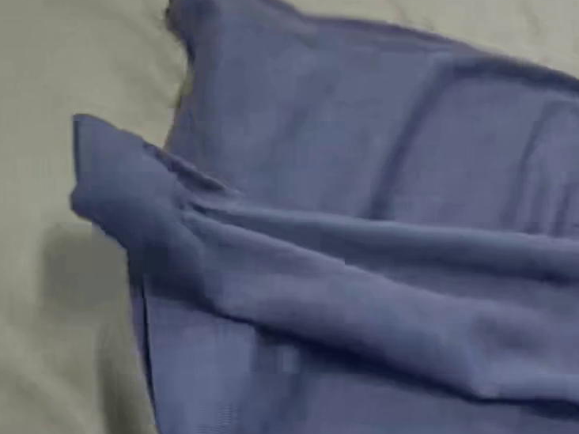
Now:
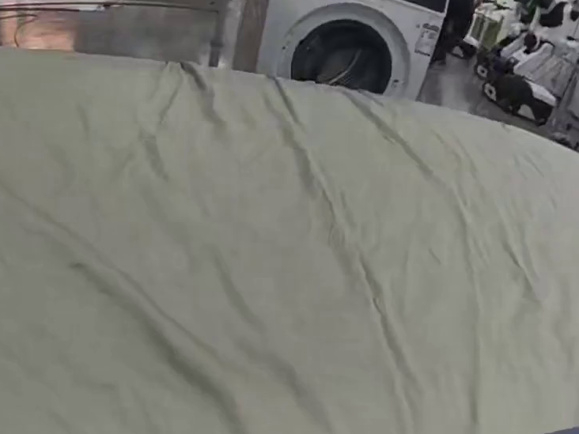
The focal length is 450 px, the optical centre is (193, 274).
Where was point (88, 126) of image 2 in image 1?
out of view
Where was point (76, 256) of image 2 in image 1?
out of view
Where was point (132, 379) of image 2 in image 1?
[122, 94]
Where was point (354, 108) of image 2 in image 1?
out of view
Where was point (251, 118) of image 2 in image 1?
out of view
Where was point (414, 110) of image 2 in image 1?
out of view
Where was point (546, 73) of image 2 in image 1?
out of view
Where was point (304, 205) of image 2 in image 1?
out of view
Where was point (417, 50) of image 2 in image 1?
out of view
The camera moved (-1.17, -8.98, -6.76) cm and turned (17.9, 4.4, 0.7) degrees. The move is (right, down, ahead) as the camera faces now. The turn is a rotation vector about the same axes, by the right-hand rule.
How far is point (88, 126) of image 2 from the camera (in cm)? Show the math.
Match in image 1: out of view, so can't triangulate
Depth by eye ≈ 54.8 cm
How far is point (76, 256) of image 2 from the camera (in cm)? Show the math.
Match in image 1: out of view, so can't triangulate
Depth by eye ≈ 36.5 cm
